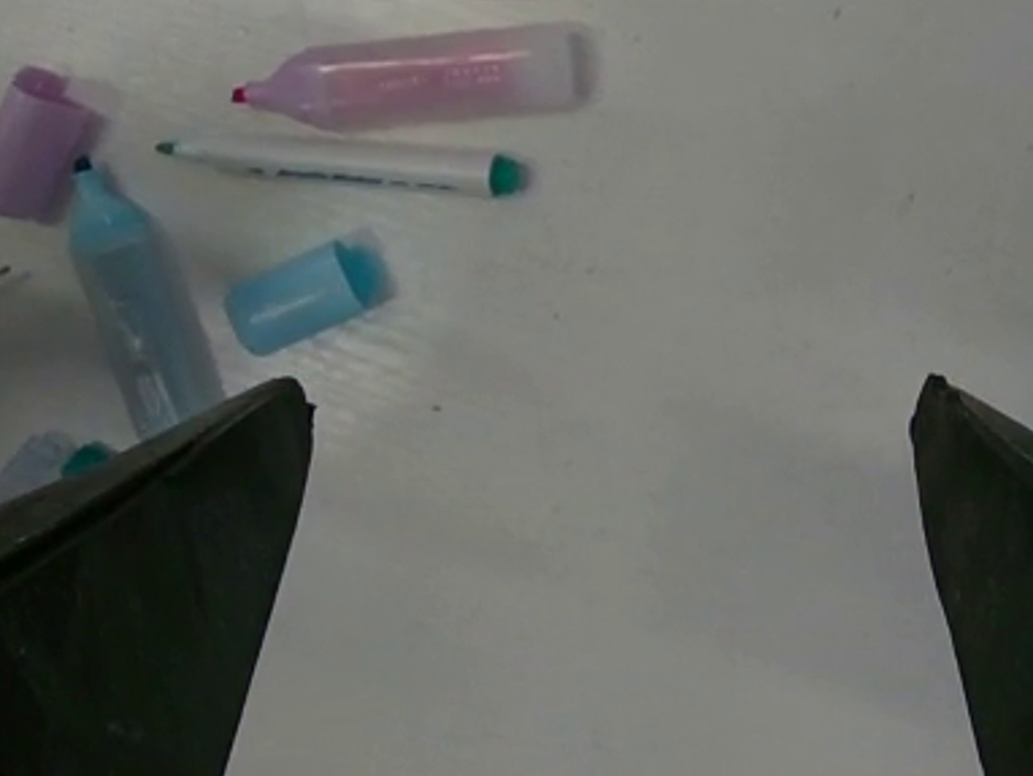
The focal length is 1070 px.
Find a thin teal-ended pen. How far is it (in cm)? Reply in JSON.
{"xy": [339, 166], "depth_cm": 32.1}
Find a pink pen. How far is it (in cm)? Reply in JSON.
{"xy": [428, 74], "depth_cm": 31.3}
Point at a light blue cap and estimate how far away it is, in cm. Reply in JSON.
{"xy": [306, 293], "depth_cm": 31.8}
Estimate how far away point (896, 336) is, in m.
0.32
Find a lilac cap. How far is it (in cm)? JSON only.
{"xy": [31, 141], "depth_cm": 31.6}
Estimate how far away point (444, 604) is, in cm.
34.2
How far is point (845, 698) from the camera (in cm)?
33.8
